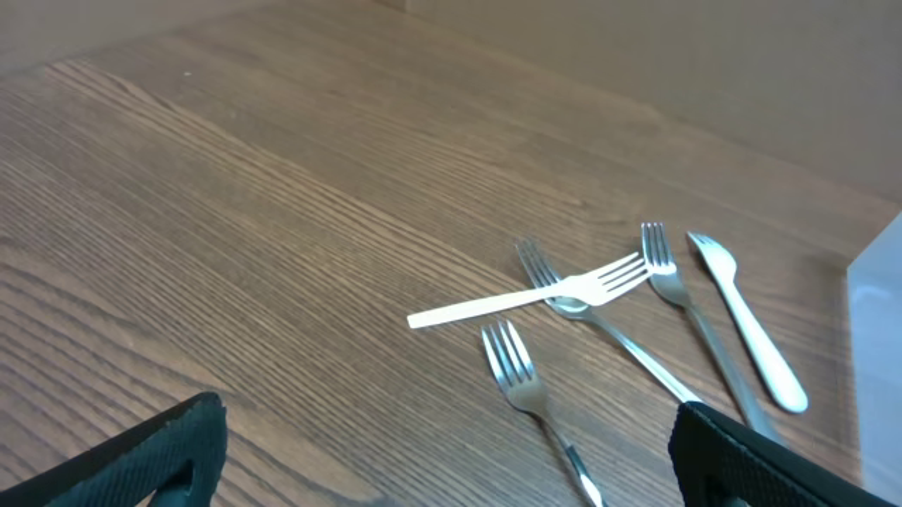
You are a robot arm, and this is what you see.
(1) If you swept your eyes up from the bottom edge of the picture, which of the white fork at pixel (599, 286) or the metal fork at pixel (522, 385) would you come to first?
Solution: the metal fork
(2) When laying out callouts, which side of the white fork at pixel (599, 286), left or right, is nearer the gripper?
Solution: left
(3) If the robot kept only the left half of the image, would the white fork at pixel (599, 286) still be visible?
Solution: no
